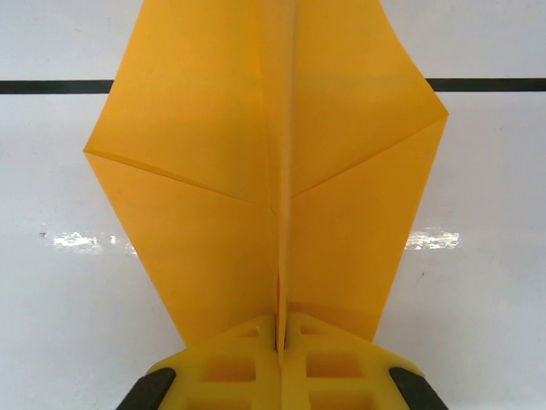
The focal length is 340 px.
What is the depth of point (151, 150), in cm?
9.2
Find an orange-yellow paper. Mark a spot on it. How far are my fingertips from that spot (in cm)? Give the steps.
Where the fingertips would meet: at (280, 333), depth ≈ 9.3 cm
Orange-yellow paper: at (260, 149), depth ≈ 9.3 cm
Forward = object depth - fingertip depth = 9.3 - 9.3 = 0.0 cm
Right of the fingertips ≈ -0.5 cm
Down from the fingertips ≈ -5.0 cm
Straight-line distance = √(forward² + right² + down²) = √(0.0² + (-0.5)² + (-5.0)²) = 5.0 cm
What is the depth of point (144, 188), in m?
0.092
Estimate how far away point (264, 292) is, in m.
0.093
